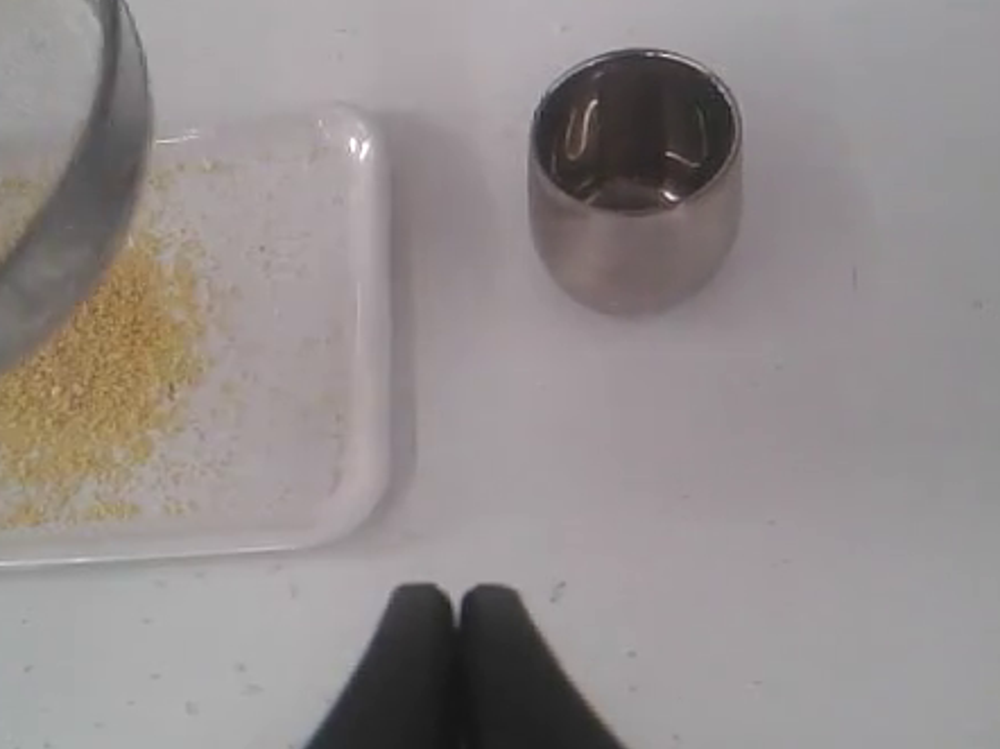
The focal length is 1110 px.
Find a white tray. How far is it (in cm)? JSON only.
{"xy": [283, 440], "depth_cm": 42.7}
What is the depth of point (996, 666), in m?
0.355
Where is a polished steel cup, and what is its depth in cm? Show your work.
Pixel: (634, 157)
Edges: (635, 50), (635, 313)
Size in the image = 313 - 50 = 263 px
Physical size ≈ 9.2 cm
Distance = focal length * physical size / size in the image = 1110 * 9.2 / 263 = 38.8 cm
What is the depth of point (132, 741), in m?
0.386
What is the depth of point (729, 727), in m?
0.359
